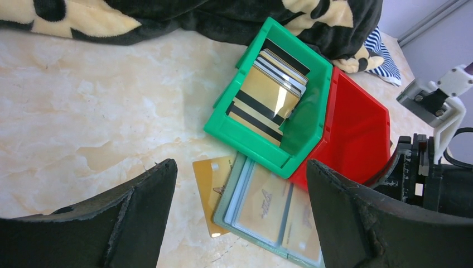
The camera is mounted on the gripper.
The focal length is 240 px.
- sideways offset of the gold credit card at (260,216) from fingertips (mm): 23 right
- depth to the gold credit card at (260,216) (mm): 284
